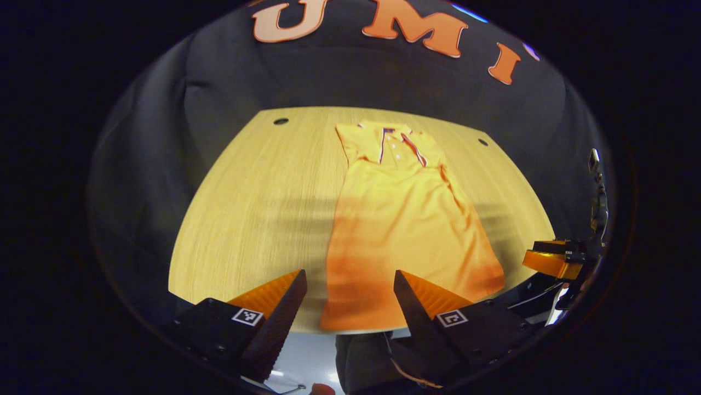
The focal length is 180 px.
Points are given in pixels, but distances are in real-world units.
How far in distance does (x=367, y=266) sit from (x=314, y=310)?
0.112 metres

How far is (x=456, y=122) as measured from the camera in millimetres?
616

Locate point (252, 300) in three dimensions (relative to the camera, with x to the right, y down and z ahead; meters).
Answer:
(-0.064, 0.075, 0.084)

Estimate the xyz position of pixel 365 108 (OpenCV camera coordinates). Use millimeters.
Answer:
(63, -431, 634)

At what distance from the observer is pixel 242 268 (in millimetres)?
231

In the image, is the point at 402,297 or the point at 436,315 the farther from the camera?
the point at 402,297

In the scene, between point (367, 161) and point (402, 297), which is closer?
point (402, 297)

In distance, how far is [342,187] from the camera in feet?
1.146

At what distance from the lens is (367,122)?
55.1 centimetres

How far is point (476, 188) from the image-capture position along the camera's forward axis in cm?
39.2

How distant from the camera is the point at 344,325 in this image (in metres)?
0.188

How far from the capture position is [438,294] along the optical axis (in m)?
0.095

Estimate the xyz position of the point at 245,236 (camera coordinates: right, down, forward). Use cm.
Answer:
(-18.8, 7.3, 26.8)

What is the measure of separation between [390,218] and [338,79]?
0.577 meters

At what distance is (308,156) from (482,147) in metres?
0.684

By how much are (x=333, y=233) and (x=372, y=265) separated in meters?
0.085

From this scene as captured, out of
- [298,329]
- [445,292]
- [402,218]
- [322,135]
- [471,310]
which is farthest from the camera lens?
[322,135]

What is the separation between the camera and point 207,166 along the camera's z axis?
0.543 metres

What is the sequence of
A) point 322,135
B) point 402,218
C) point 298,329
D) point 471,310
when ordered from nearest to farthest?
point 471,310
point 298,329
point 402,218
point 322,135

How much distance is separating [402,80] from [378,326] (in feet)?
2.592

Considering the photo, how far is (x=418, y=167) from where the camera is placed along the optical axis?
41.7 centimetres

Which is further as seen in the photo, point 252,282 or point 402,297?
point 252,282

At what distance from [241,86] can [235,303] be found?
0.648 meters
